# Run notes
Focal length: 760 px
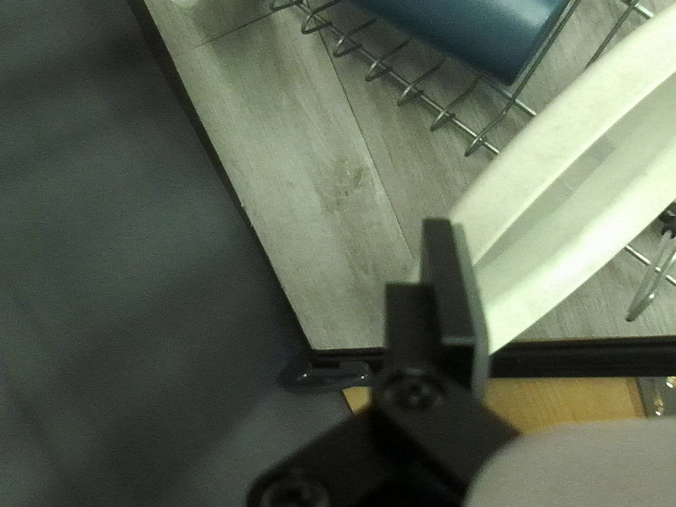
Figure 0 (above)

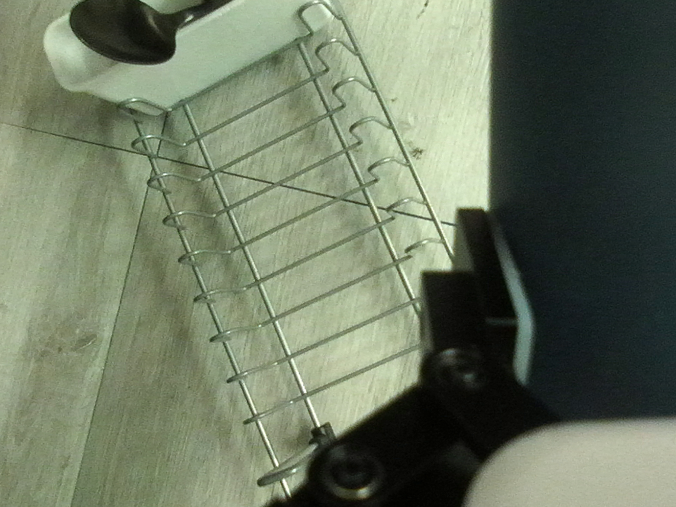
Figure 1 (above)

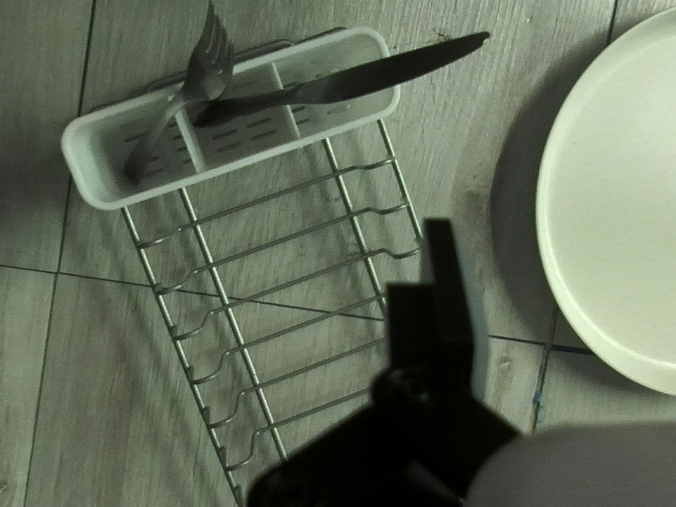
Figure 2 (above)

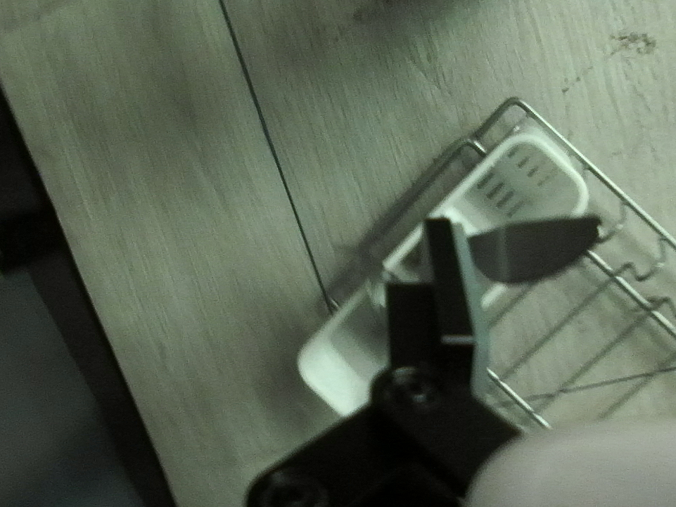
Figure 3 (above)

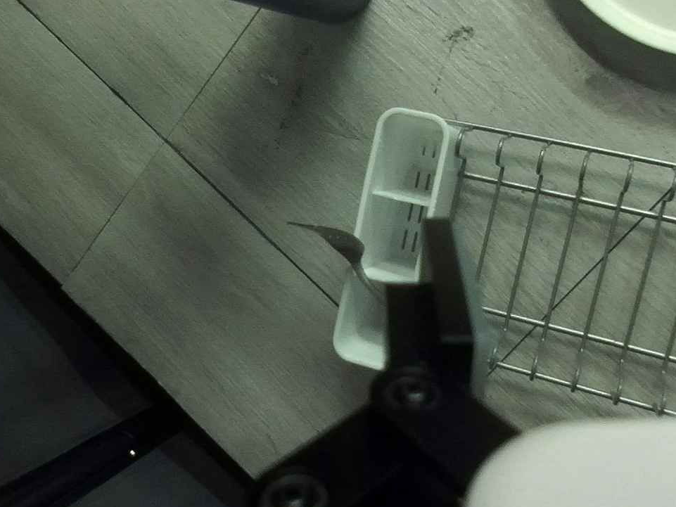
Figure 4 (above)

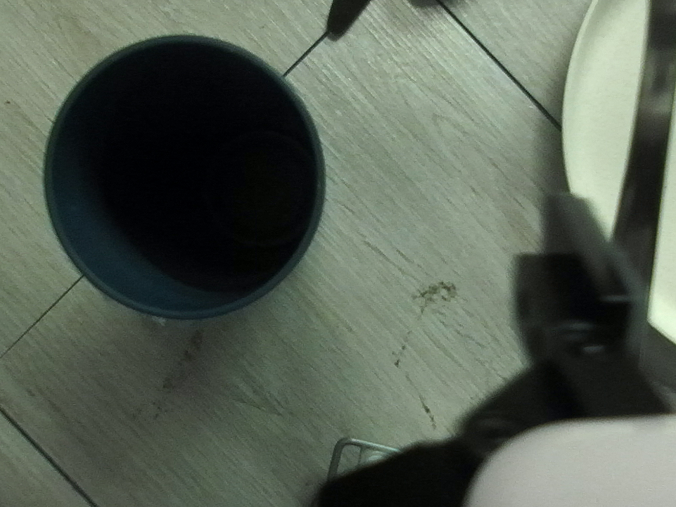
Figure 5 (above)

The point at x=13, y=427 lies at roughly 41 centimetres from the camera.
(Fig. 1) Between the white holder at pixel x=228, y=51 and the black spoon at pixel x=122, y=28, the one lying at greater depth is the white holder.
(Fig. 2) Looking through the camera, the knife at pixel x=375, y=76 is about 27 centimetres away.
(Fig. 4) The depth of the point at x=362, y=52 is 55 centimetres.
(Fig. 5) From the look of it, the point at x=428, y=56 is 38 centimetres from the camera.
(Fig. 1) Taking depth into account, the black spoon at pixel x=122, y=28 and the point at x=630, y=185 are 32 centimetres apart.
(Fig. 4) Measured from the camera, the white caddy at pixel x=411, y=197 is 48 centimetres away.
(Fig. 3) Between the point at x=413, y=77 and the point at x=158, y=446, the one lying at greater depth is the point at x=158, y=446.
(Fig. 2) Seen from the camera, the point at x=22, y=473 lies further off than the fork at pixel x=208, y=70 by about 15 centimetres.
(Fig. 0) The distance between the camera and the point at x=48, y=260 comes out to 59 centimetres.
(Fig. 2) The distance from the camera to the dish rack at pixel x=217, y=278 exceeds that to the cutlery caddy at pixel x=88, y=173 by 10 centimetres.
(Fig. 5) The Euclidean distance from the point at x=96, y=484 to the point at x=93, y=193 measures 20 centimetres.
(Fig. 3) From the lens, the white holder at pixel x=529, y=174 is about 31 centimetres away.
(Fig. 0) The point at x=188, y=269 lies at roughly 68 centimetres from the camera.
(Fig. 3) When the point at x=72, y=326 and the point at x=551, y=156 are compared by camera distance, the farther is the point at x=72, y=326.
